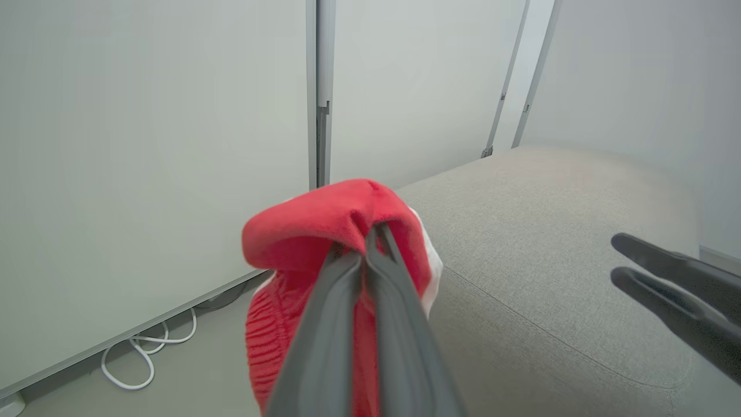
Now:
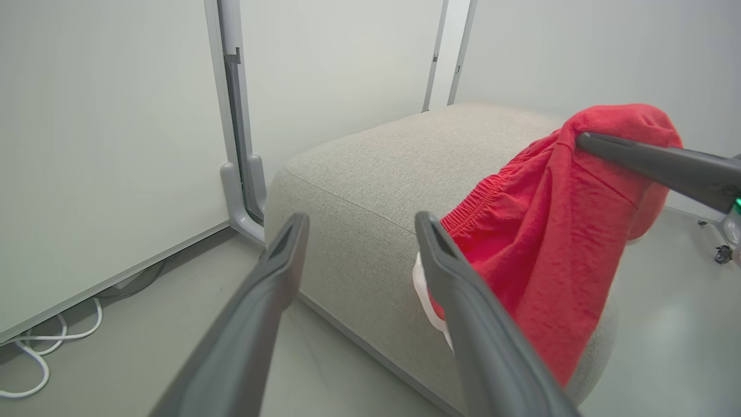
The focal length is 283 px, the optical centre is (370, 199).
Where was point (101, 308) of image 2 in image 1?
[195, 317]
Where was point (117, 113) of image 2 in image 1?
[233, 158]
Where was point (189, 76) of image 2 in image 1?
[289, 127]
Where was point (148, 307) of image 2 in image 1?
[233, 321]
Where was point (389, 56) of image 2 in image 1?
[457, 98]
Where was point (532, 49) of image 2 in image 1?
[609, 92]
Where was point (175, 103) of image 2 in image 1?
[276, 149]
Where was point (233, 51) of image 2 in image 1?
[324, 104]
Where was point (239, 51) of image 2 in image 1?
[329, 104]
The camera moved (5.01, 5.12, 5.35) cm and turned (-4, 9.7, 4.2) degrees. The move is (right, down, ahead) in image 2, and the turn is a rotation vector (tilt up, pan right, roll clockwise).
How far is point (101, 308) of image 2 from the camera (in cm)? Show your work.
Same point in image 1: (195, 317)
Lens distortion: too large to triangulate
Depth by eye ≈ 57.7 cm
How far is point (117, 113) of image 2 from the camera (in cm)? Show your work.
Same point in image 1: (233, 158)
Lens distortion: too large to triangulate
Depth by eye ≈ 48.3 cm
